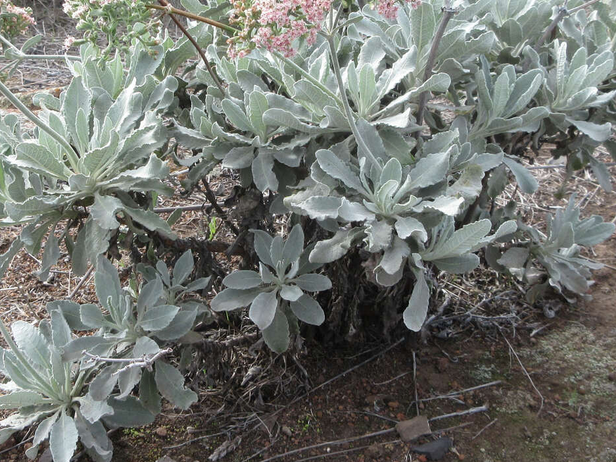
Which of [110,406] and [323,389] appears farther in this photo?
[323,389]

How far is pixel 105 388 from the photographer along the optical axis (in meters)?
2.09

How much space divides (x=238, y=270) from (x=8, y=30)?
2.85ft

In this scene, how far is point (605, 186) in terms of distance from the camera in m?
2.60

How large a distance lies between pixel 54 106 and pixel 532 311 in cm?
171

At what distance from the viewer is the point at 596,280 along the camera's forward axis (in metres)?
3.18

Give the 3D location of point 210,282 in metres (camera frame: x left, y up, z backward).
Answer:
(0.28, -0.14, -2.48)

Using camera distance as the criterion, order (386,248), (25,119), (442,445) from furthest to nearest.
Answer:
(25,119), (442,445), (386,248)

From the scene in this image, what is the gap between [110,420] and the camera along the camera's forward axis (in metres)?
2.17

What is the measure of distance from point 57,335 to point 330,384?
2.82ft

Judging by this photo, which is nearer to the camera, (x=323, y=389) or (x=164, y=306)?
(x=164, y=306)

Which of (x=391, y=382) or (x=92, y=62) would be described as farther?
(x=391, y=382)

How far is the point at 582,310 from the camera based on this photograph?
9.96ft

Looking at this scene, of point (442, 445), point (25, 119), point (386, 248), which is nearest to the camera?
point (386, 248)

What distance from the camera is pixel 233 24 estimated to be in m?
2.20

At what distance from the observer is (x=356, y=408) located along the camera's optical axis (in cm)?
255

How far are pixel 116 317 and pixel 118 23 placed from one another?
2.37ft

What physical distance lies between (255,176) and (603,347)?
141cm

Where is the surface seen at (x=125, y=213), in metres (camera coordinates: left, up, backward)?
(0.44, 0.04, -2.07)

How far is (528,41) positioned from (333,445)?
1267mm

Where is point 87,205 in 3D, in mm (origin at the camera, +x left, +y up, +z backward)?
(538, 64, -2098)

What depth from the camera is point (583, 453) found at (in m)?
2.45

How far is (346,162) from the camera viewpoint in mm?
2065
